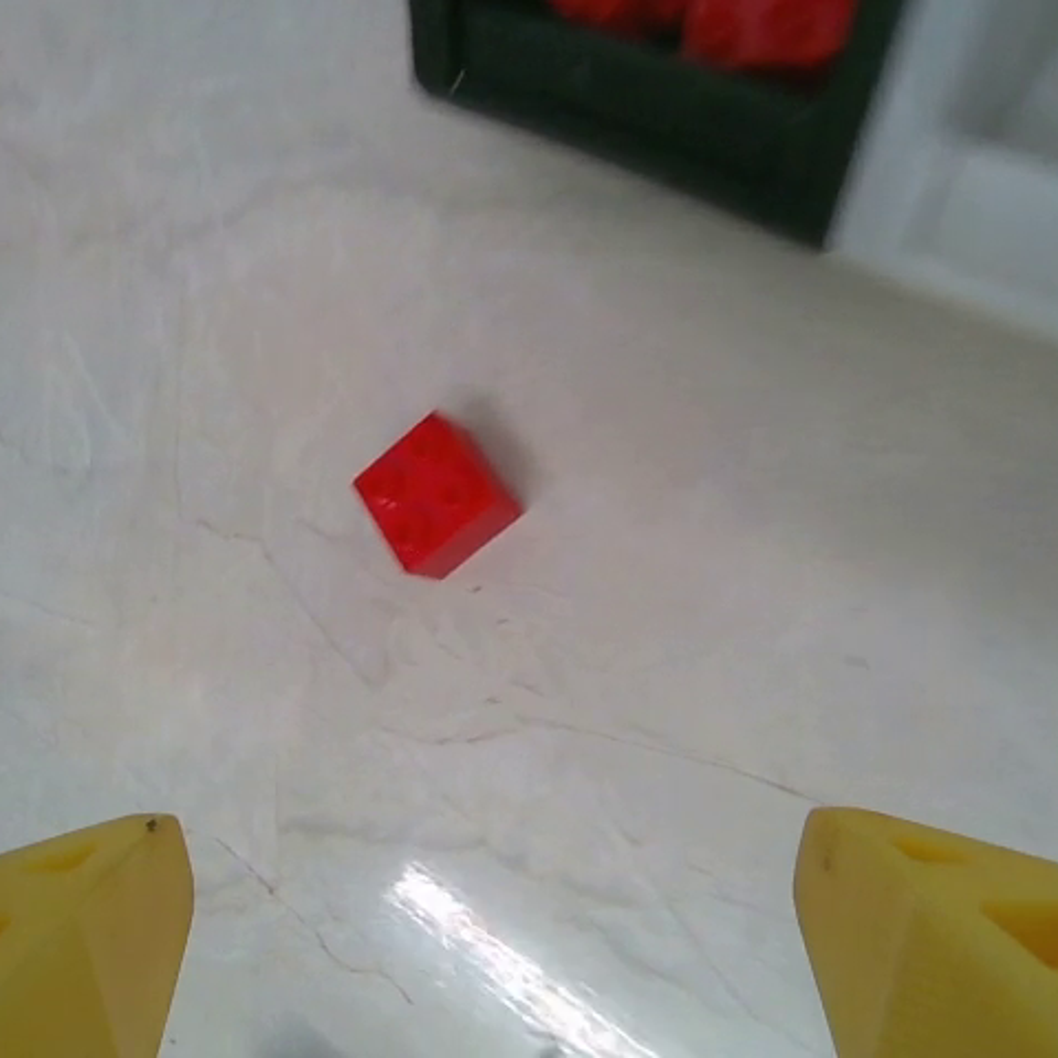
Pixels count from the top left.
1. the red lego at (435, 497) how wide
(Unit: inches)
1.3 in
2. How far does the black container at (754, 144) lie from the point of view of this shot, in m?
0.178 m
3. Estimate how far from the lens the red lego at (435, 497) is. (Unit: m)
0.223 m
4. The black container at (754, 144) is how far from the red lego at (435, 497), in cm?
10.8 cm
